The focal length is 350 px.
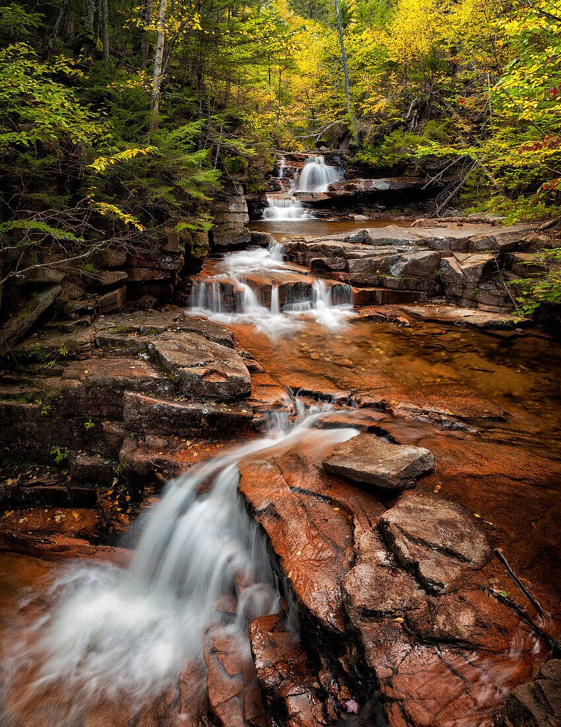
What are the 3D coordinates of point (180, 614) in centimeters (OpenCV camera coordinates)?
(-111, 278, 388)

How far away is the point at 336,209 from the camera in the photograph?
62.9 feet

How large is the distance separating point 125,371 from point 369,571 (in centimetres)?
425

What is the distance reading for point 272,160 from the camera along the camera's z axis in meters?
14.7

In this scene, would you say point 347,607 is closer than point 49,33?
Yes

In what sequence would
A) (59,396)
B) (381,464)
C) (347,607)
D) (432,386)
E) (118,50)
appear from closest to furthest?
(347,607) → (381,464) → (59,396) → (432,386) → (118,50)

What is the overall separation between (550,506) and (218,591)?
11.4 ft

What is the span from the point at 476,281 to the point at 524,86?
14.9 ft

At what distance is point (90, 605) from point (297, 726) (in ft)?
9.71

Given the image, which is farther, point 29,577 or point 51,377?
point 51,377

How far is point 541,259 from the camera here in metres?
7.94

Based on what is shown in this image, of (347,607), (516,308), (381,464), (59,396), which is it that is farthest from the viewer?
(516,308)

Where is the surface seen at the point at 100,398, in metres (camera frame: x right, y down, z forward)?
(-2.62, 0.50, 5.11)

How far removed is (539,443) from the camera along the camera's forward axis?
4.57 meters

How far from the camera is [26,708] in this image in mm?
3088

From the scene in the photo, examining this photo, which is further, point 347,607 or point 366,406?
point 366,406

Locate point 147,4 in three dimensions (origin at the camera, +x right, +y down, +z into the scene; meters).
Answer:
(-3.39, -9.15, 8.97)

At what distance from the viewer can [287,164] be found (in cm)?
2141

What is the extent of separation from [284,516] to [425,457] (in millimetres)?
1620

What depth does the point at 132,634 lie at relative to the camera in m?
3.76

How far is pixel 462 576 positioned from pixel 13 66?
7.04m

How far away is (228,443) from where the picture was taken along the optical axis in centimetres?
507

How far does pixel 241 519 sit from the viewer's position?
3.95m
